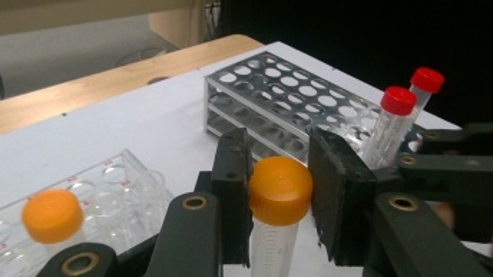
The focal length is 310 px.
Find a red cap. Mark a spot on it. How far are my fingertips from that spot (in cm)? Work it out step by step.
Where the fingertips would meet: pixel (274, 156), depth ≈ 11.2 cm
Red cap: pixel (426, 79), depth ≈ 23.4 cm
Forward = object depth - fingertip depth = 23.4 - 11.2 = 12.2 cm
Right of the fingertips ≈ 12.7 cm
Down from the fingertips ≈ -5.6 cm
Straight-line distance = √(forward² + right² + down²) = √(12.2² + 12.7² + (-5.6)²) = 18.5 cm
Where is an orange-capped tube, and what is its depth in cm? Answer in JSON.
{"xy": [281, 185], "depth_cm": 9.2}
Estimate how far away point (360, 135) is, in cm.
27.0
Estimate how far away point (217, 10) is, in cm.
178.9
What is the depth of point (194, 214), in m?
0.07
